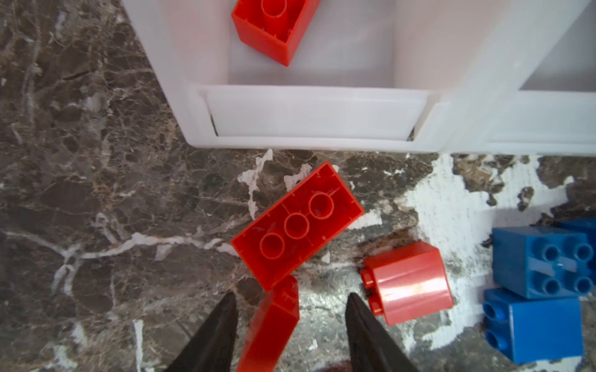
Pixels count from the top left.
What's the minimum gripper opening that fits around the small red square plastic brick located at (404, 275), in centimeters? 4.0 cm
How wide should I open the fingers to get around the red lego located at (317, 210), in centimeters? 3.2 cm
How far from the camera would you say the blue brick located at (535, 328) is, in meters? 0.114 m
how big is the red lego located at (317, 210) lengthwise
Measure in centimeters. 6.3 cm
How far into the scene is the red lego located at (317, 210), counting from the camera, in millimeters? 113 mm
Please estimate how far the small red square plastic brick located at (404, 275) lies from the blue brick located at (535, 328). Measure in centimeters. 7.6 cm
